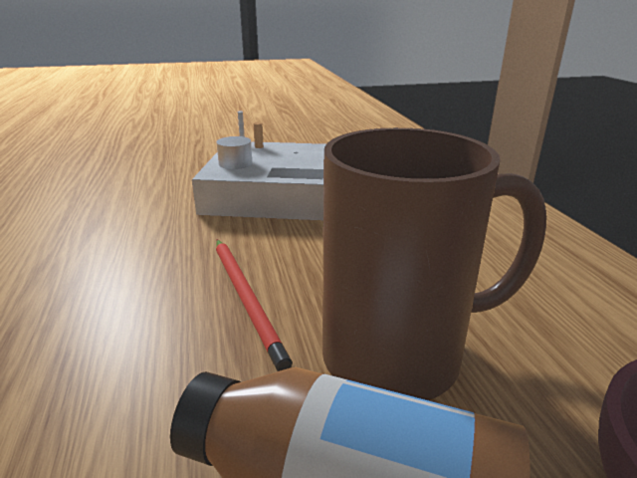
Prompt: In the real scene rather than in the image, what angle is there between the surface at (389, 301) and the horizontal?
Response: 90°

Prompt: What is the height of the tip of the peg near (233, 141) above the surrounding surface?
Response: 2 cm

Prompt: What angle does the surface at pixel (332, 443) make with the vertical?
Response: 59°

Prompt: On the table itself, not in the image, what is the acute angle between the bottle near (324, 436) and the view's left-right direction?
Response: 20°

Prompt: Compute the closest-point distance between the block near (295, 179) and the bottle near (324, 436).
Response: 20 cm

